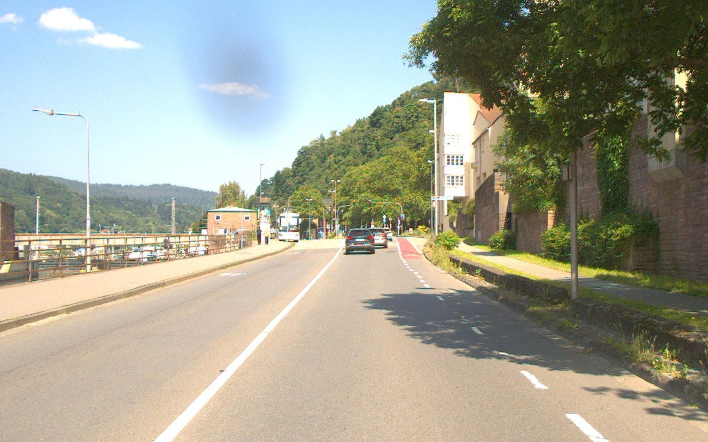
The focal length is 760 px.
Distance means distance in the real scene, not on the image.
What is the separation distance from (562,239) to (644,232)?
21.9ft

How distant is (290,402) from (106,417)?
1.58 m

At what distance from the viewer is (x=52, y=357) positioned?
9.79m

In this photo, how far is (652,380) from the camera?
774 cm

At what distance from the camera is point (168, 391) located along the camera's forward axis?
731cm

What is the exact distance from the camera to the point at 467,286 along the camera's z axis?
67.0ft

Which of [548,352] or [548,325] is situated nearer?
[548,352]

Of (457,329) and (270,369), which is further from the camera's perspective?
(457,329)

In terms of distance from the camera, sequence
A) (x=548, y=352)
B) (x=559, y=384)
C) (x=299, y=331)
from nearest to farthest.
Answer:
(x=559, y=384), (x=548, y=352), (x=299, y=331)

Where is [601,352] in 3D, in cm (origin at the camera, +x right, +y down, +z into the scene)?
(314, 160, 954)

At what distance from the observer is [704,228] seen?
18850 mm

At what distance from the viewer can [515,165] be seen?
32.5 metres

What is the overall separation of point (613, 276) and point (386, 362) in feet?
37.7

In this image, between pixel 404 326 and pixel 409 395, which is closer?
pixel 409 395

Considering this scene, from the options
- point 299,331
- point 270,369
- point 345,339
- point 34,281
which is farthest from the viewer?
point 34,281

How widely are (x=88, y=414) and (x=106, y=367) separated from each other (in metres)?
2.40

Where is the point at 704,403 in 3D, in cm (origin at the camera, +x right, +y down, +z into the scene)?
(314, 155, 666)

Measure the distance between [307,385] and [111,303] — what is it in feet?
37.3

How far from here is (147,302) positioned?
17.5 metres

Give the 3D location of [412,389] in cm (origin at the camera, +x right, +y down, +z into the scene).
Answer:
(56, 154, 724)

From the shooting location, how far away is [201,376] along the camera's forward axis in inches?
324

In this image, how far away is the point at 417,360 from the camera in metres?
8.82

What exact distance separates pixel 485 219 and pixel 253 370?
4192 centimetres
